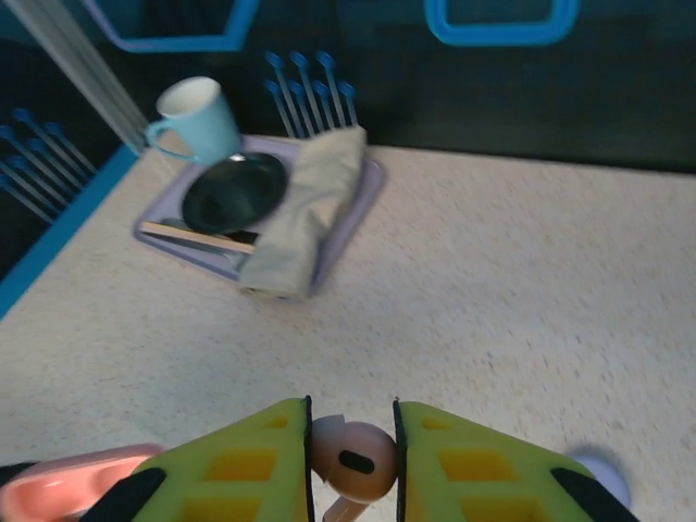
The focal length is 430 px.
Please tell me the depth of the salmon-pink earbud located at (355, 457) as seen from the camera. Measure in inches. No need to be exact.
Approximately 3 in

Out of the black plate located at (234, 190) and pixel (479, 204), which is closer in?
Pixel (479, 204)

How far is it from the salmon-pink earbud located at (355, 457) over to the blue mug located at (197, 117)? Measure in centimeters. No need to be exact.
Approximately 56 cm

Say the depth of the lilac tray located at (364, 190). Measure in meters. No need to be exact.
Approximately 0.53 m

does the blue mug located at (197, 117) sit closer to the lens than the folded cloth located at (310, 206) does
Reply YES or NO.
NO

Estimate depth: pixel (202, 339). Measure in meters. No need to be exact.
Approximately 0.47 m

